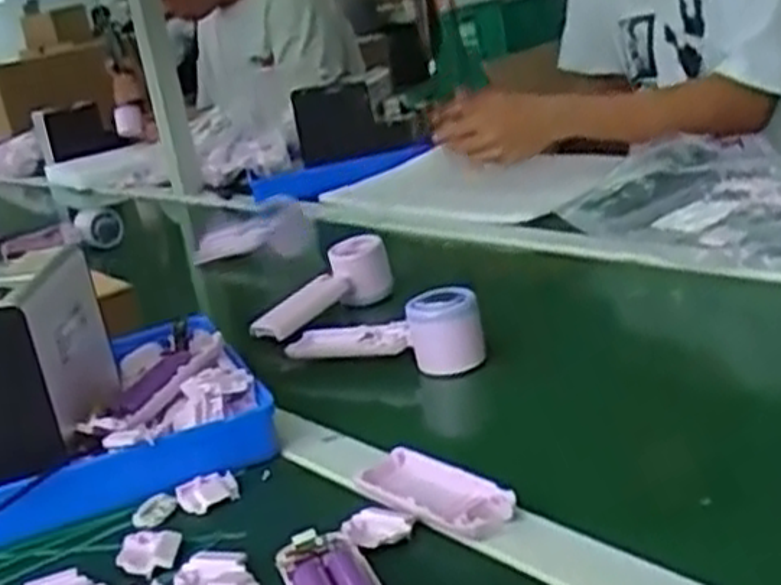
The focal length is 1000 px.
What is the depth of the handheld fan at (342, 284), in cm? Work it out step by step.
Edges: (249, 329), (392, 271)
Physical size: about 15.0 cm
Size in the image = sqrt((392 - 249)^2 + (329 - 271)^2) = 154 px
Distance = focal length * physical size / size in the image = 1000 * 15.0 / 154 = 97.4 cm
